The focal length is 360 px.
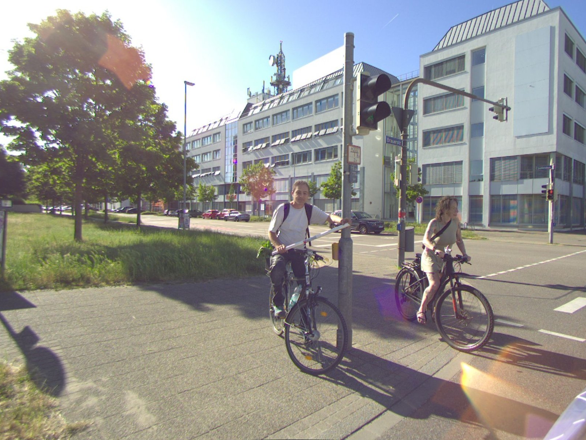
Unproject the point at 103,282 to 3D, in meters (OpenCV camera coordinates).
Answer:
(-3.45, 1.09, 6.66)

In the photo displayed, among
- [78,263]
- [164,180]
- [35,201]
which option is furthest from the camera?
[35,201]

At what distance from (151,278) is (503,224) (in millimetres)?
35375

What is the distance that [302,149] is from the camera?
185 feet

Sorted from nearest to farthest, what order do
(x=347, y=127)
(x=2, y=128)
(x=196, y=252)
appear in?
1. (x=347, y=127)
2. (x=196, y=252)
3. (x=2, y=128)

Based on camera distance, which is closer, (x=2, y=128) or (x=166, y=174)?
(x=2, y=128)

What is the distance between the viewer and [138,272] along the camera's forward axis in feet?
23.7

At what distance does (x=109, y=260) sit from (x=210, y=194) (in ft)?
188

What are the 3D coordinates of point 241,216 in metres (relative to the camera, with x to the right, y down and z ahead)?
(-6.84, -0.50, 48.96)

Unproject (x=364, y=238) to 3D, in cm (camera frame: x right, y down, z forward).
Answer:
(433, 105, 2185)

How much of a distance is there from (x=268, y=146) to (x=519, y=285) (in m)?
57.9

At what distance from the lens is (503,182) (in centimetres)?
3436

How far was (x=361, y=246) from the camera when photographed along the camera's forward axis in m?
17.1

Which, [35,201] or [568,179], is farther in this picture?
[35,201]

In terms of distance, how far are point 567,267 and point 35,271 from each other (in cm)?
1317

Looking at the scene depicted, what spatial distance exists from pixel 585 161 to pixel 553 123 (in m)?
10.1

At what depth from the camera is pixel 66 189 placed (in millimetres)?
43045

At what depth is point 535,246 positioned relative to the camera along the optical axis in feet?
54.2

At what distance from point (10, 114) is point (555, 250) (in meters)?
22.0

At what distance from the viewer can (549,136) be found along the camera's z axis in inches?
1232

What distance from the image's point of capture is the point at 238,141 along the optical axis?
70.7 meters

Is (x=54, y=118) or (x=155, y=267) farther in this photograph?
(x=54, y=118)

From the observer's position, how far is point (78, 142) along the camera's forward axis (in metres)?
13.6
